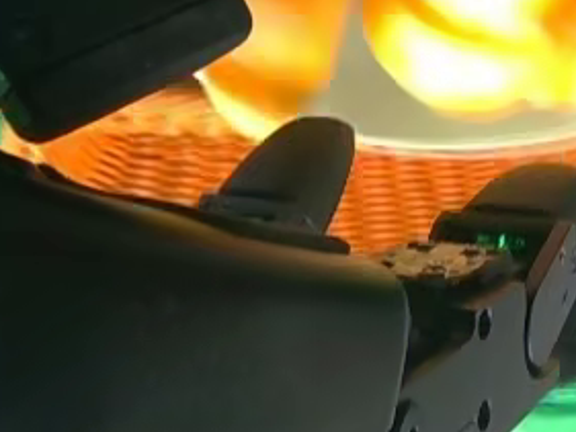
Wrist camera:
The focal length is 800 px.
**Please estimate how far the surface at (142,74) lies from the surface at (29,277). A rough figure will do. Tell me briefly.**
Somewhere around 3 centimeters.

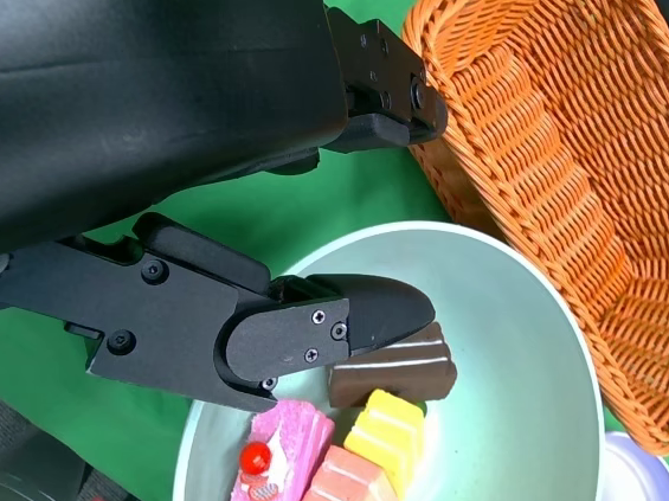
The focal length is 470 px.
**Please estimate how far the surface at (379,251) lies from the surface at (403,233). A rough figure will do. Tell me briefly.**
Somewhere around 2 centimeters.

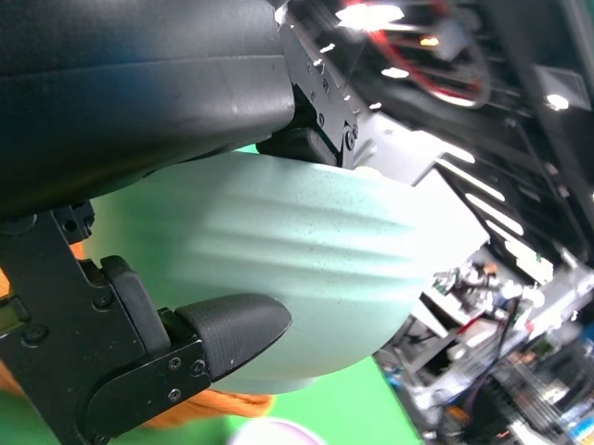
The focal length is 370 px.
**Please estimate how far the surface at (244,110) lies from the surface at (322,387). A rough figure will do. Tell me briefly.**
Somewhere around 54 centimeters.

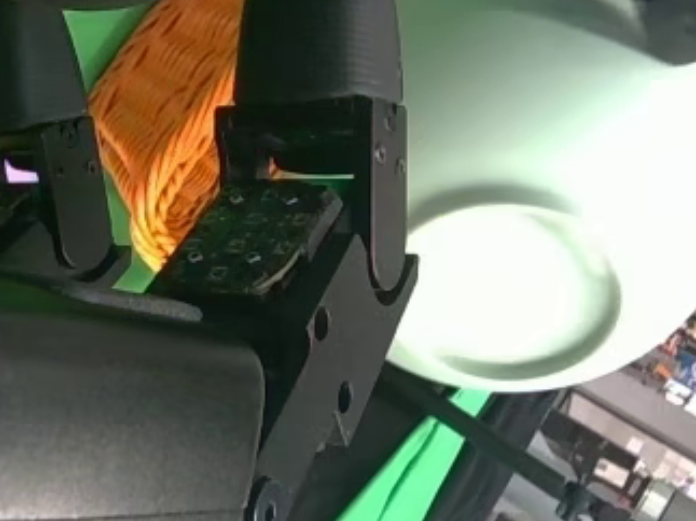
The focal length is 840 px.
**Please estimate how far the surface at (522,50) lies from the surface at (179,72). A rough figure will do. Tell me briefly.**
Somewhere around 14 centimeters.

